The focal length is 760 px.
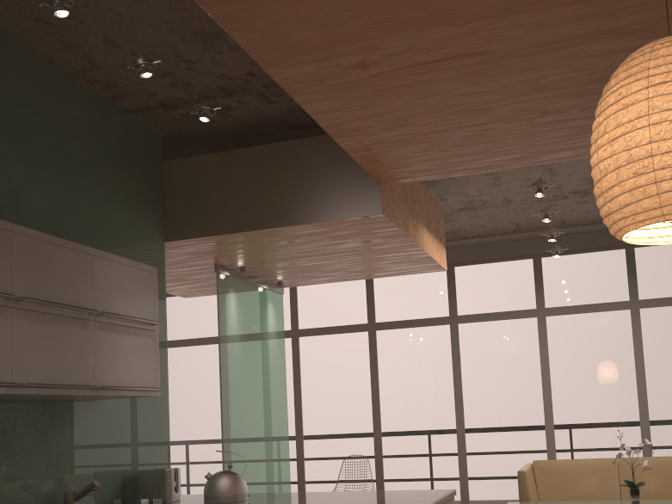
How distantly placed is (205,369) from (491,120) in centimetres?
693

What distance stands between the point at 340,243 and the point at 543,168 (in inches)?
83.4

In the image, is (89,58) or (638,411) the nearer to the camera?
(89,58)

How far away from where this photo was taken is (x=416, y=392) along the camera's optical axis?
29.4 ft

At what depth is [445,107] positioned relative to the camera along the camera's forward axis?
145 inches

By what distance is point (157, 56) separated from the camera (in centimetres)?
439

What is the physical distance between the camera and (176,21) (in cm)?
405

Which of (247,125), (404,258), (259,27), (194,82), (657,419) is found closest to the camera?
(259,27)

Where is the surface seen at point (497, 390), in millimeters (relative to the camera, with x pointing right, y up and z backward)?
(1881, -1609, -8661)

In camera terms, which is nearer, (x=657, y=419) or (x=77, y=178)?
(x=77, y=178)

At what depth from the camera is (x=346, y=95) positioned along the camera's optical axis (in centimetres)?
351

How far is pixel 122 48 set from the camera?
4293mm

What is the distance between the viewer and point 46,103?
4.34m

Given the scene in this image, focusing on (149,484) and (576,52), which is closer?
(576,52)

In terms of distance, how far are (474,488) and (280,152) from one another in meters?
5.17

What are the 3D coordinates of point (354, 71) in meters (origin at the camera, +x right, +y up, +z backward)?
(0.08, 0.74, -3.28)

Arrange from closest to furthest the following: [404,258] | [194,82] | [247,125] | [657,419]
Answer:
1. [194,82]
2. [247,125]
3. [404,258]
4. [657,419]

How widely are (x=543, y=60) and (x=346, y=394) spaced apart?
6.56 meters

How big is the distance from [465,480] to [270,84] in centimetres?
559

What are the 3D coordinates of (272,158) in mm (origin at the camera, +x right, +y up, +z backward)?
(-419, 611, -5162)

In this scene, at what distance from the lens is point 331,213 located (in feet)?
16.2

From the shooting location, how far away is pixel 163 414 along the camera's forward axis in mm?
5001

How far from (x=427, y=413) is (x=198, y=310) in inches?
133
